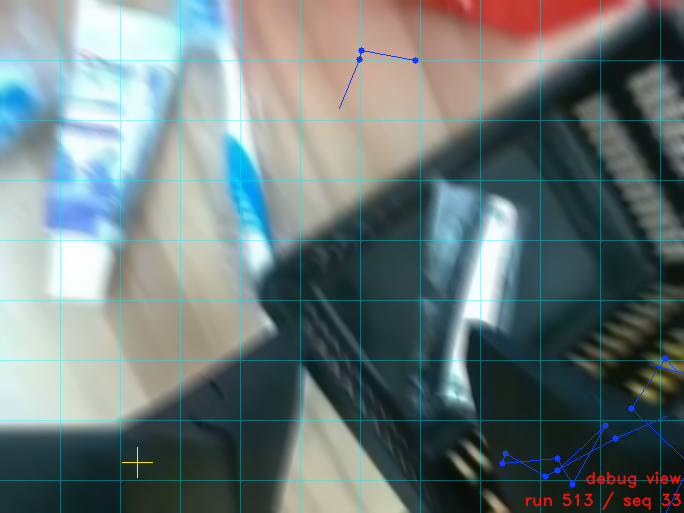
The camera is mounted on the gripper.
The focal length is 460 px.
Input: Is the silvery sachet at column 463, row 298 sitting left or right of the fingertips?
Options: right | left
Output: right
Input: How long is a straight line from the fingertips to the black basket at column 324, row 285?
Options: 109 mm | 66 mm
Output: 66 mm
